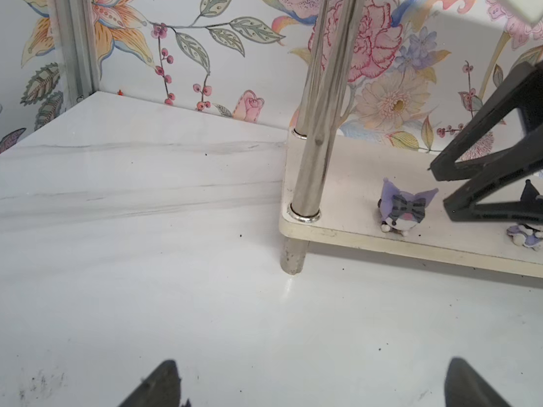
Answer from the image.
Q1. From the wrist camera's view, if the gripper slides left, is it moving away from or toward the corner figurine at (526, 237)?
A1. away from

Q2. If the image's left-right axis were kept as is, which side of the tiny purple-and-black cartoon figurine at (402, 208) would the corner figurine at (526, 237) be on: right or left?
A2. right

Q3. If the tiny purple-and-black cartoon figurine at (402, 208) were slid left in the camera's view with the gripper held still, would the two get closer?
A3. yes

